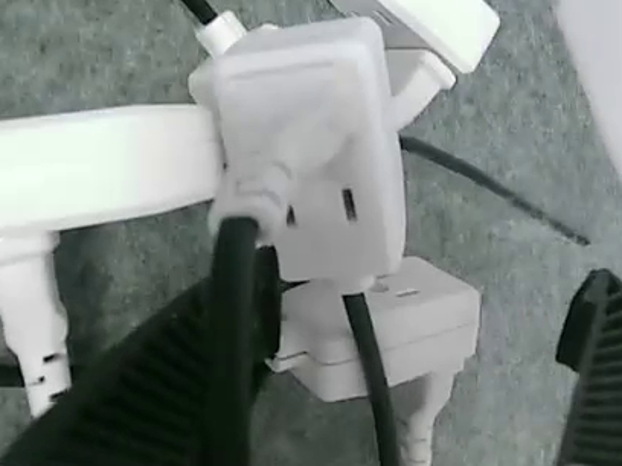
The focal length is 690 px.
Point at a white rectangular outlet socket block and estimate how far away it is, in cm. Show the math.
Pixel: (19, 177)
Edges: (71, 112), (87, 224)
Span in pixels = √((87 − 71)² + (224 − 112)²) = 113 px
Real span ≈ 2.0 cm
Distance from the camera = focal length × real span ÷ span in pixels = 690 × 2.0 ÷ 113 = 12.2 cm
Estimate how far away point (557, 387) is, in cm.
25.9
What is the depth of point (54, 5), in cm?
15.3
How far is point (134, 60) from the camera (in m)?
0.164
